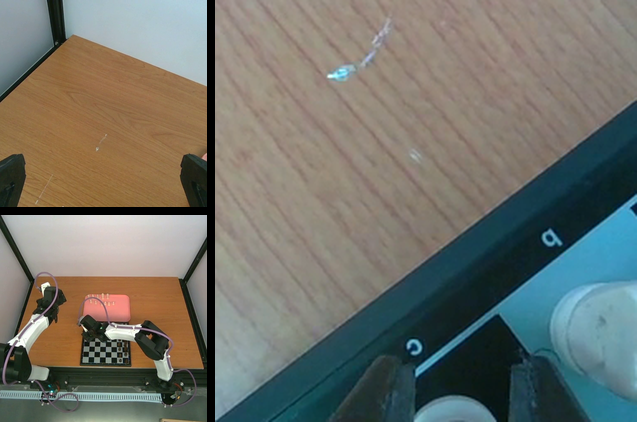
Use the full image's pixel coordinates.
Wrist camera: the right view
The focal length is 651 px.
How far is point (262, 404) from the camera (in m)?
0.114
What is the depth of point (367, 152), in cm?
14.1
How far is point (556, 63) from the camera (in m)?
0.145
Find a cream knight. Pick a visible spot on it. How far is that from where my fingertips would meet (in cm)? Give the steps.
Where the fingertips would meet: at (466, 396), depth ≈ 9.5 cm
Cream knight: at (632, 341), depth ≈ 8.3 cm
Forward = object depth - fingertip depth = 8.3 - 9.5 = -1.2 cm
Right of the fingertips ≈ 2.1 cm
Down from the fingertips ≈ -1.1 cm
Distance = sqrt(forward^2 + right^2 + down^2) = sqrt((-1.2)^2 + 2.1^2 + (-1.1)^2) = 2.7 cm
